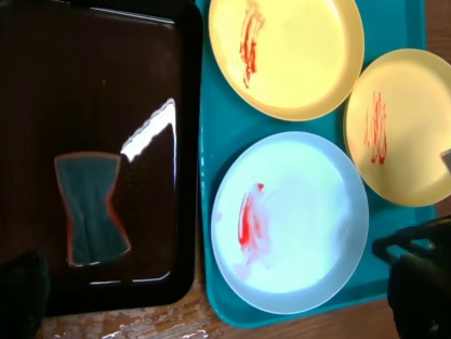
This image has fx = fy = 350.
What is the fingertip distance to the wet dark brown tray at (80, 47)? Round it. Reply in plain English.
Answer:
The wet dark brown tray at (80, 47) is located 0.28m from the end effector's fingertips.
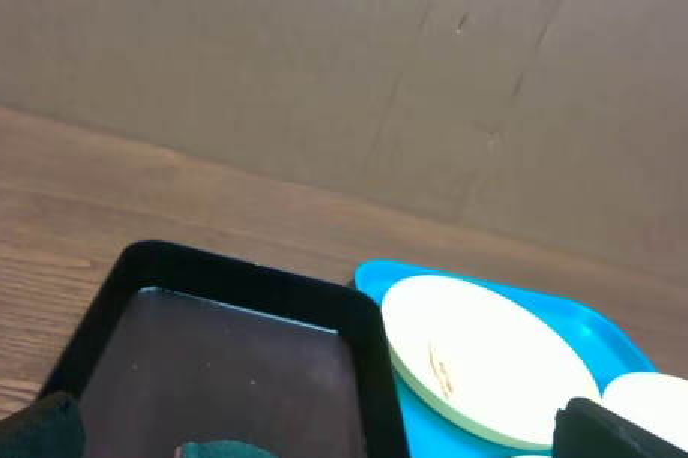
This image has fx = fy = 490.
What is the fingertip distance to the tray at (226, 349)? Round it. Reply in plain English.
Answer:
The tray at (226, 349) is located 0.25m from the end effector's fingertips.
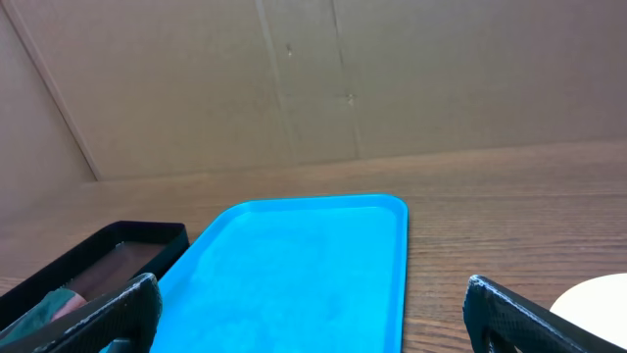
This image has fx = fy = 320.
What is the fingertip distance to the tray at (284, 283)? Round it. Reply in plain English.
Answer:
The tray at (284, 283) is located 0.28m from the end effector's fingertips.
